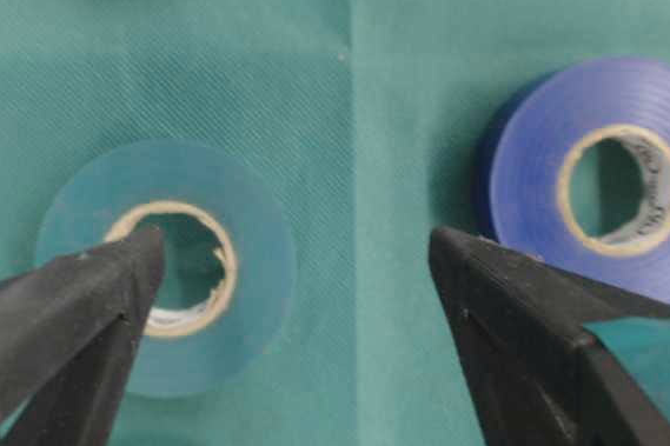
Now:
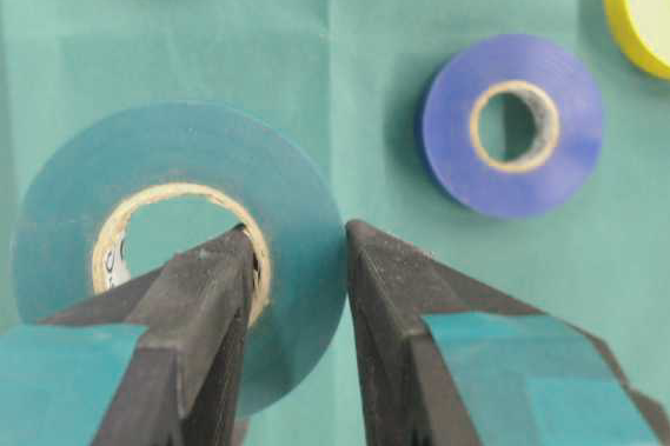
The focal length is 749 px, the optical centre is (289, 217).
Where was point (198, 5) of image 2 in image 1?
[165, 15]
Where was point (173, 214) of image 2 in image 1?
hidden
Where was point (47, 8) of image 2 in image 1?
out of view
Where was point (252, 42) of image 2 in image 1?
[243, 68]
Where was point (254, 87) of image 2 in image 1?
[246, 131]
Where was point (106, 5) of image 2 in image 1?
[35, 16]
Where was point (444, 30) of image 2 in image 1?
[515, 49]
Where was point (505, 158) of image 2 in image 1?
[601, 229]
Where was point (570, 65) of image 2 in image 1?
out of view
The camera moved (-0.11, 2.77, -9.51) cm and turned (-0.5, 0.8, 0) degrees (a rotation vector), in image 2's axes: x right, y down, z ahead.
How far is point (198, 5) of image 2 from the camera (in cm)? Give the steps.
Match in image 1: (165, 15)
Lens distortion: small
Corrected for the turn = (165, 15) rotated by (0.5, -0.8, 0) degrees = (154, 7)
Shift in x = 154 - 198 = -44 px
Pixels from centre = 154 - 289 = -135 px
Depth = (focal length × move right - pixels from centre × move ahead) / shift = (749 × (-0.11) - (-135) × (-9.51)) / (-44) = (-82.39 - 1283.85) / (-44) = -1366.24 / (-44) = 31.1 cm
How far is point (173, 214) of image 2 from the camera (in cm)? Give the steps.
Match in image 1: hidden, so can't triangulate
Depth ≈ 32.1 cm
